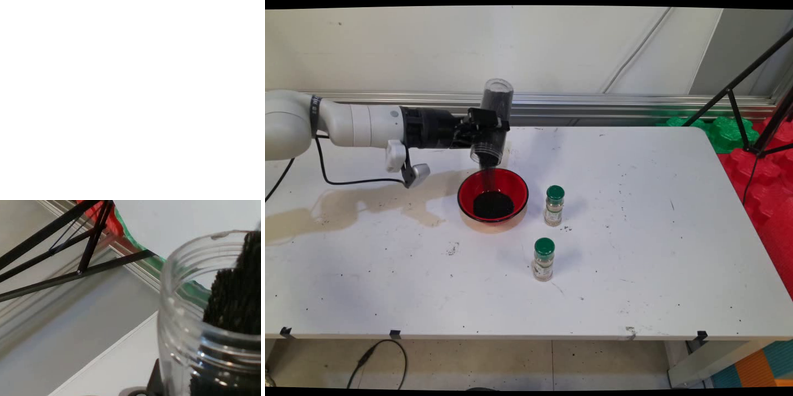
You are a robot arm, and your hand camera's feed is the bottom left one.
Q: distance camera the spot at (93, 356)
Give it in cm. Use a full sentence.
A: The camera is separated from the spot at (93, 356) by 91.9 cm.
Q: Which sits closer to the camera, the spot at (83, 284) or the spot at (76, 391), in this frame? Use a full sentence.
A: Looking at the spot at (83, 284) and the spot at (76, 391), what sits nearer the lens is the spot at (76, 391).
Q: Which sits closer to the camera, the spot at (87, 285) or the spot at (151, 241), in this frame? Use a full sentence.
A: Depth-wise, of the spot at (87, 285) and the spot at (151, 241), the nearer is the spot at (151, 241).
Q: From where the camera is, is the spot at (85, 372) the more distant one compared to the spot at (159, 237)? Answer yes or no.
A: yes
